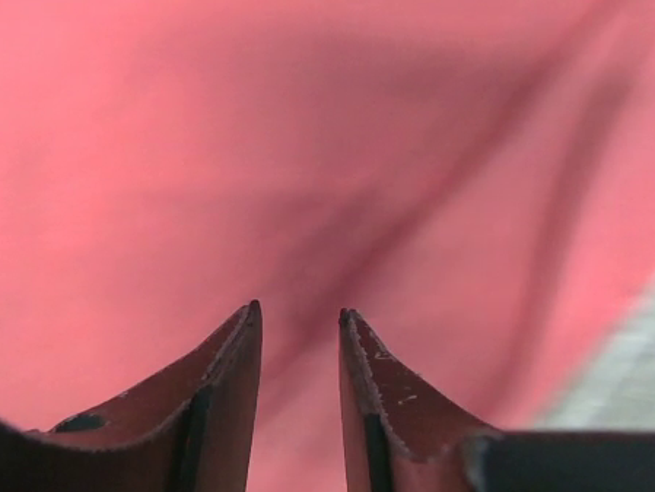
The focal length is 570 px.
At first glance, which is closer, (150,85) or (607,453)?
(607,453)

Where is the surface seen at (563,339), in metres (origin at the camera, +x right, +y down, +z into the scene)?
(0.094, 0.037, 0.226)

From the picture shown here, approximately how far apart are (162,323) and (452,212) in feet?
0.33

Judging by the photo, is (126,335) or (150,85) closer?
(150,85)

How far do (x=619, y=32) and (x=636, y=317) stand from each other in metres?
0.11

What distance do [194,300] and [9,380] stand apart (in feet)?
0.20

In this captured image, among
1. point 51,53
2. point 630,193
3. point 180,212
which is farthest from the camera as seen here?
point 630,193

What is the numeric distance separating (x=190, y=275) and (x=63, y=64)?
6.9 cm

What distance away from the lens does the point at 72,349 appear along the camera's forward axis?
0.570ft

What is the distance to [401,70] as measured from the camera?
17.2cm

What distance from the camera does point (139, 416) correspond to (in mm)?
77

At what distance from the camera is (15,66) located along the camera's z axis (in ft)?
0.47

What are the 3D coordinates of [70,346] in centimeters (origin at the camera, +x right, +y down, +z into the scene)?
(-7.9, 3.1, 17.3)

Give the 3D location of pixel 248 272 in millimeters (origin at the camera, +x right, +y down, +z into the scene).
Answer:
(-25, 8, 181)

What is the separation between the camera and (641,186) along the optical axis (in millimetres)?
211

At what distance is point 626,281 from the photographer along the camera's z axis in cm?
22.4

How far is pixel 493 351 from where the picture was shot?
0.22 m

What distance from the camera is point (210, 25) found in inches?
6.04

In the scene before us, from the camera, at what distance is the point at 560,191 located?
20.2 centimetres

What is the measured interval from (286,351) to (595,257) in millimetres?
122

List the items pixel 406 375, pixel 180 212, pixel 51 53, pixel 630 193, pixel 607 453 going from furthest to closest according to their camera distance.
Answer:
pixel 630 193 > pixel 180 212 > pixel 51 53 > pixel 406 375 > pixel 607 453

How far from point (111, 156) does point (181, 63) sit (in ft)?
0.11

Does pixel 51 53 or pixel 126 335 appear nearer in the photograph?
pixel 51 53
